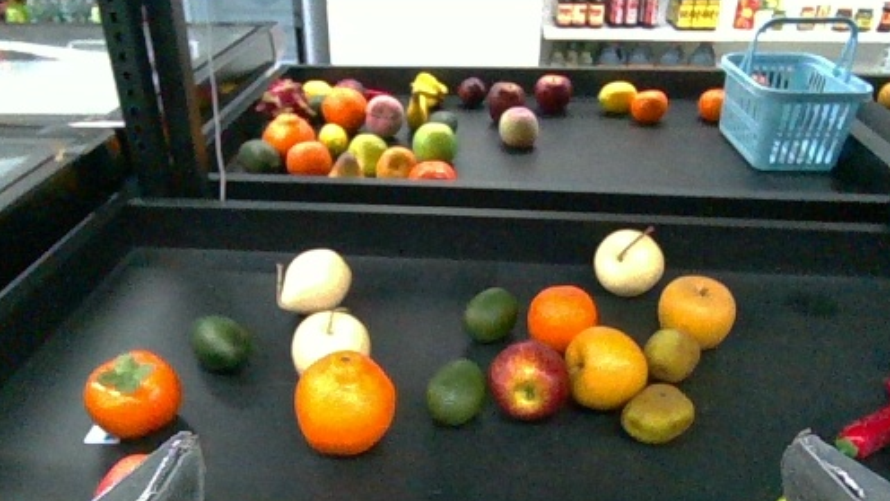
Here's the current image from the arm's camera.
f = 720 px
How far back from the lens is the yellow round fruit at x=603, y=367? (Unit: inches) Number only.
28.2

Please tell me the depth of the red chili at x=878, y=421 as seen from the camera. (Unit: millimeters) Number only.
692

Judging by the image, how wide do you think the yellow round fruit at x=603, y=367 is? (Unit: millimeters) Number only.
80

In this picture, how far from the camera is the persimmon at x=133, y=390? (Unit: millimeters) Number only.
676

